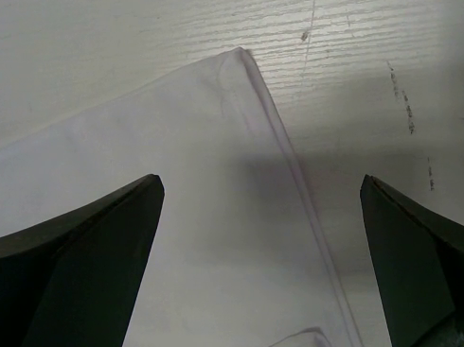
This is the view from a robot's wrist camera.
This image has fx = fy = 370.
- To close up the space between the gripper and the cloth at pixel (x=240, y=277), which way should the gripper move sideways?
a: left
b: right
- a
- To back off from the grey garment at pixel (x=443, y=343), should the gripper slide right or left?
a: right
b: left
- b
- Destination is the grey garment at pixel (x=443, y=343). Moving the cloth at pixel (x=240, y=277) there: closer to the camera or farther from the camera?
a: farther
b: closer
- b
